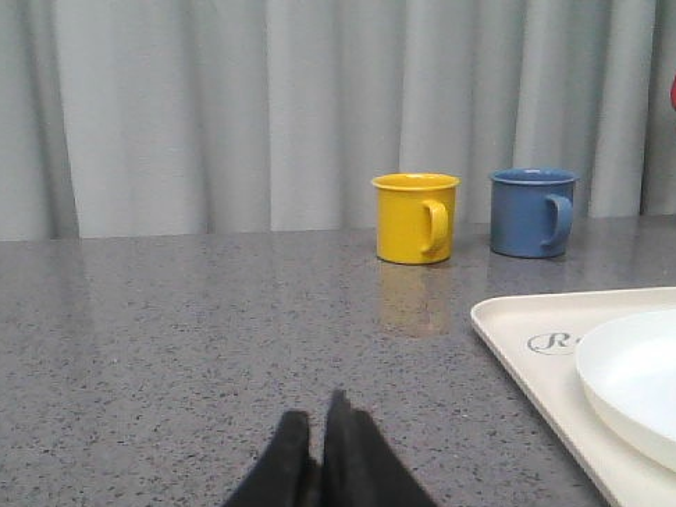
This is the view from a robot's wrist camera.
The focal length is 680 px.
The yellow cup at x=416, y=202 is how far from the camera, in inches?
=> The depth is 22.4 inches.
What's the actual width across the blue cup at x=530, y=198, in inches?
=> It measures about 2.9 inches.
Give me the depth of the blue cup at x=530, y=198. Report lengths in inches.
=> It's roughly 23.1 inches from the lens.
